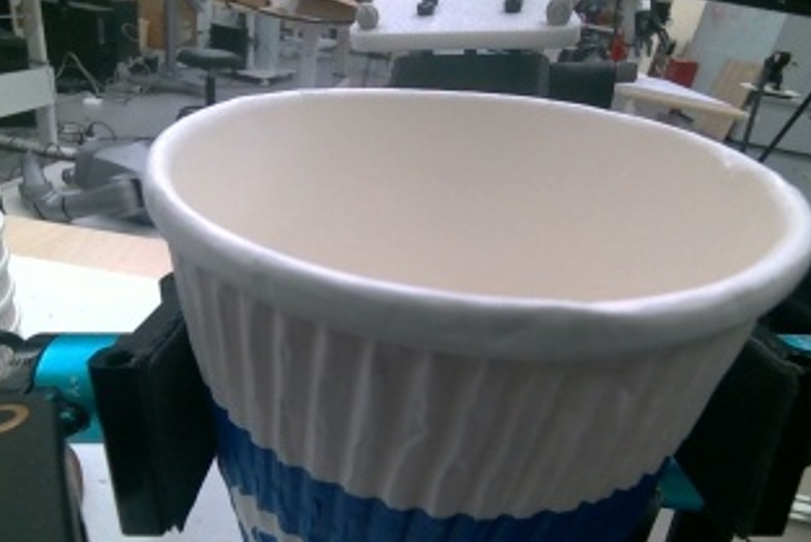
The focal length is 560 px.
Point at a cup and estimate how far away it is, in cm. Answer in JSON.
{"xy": [454, 366], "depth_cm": 4.7}
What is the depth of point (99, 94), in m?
3.512
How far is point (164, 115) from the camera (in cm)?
325.0
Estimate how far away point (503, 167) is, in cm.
11.5
